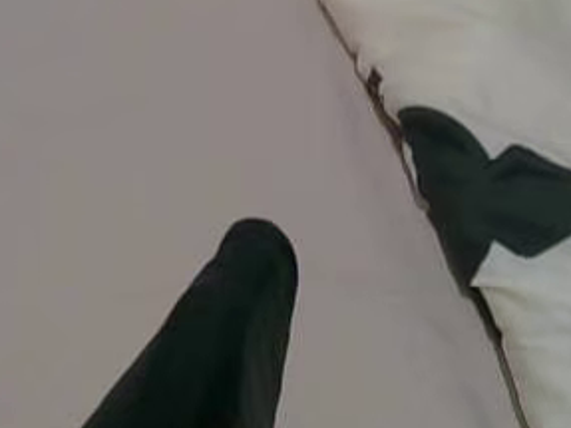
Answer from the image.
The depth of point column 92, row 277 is 48 cm.
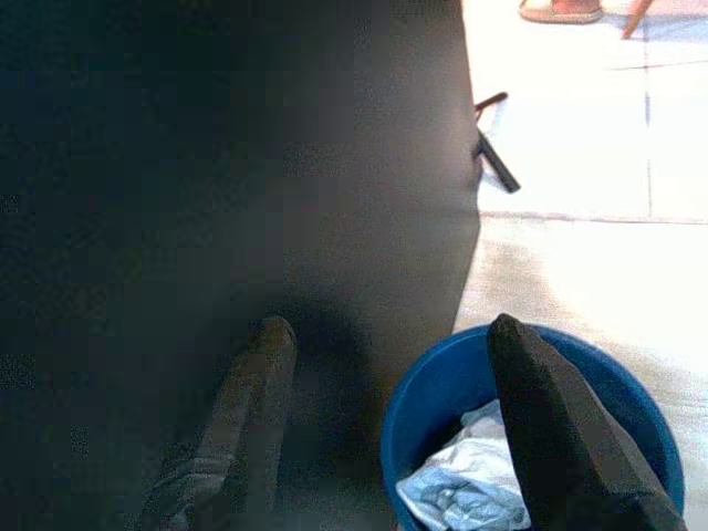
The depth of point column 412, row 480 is 47 cm.
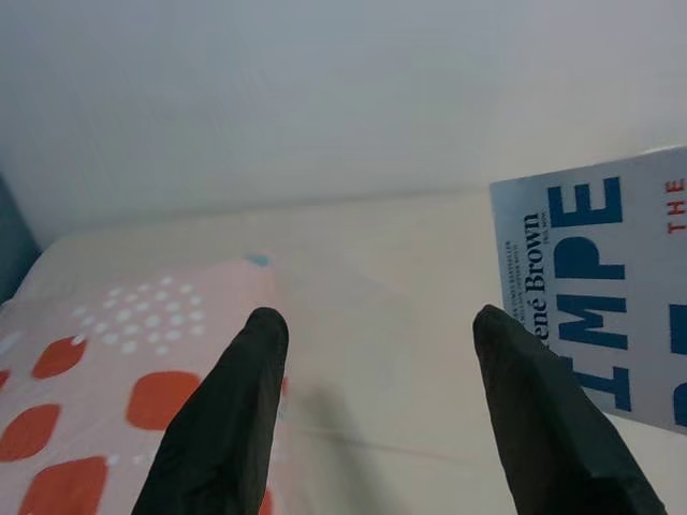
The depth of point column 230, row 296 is 49 cm.
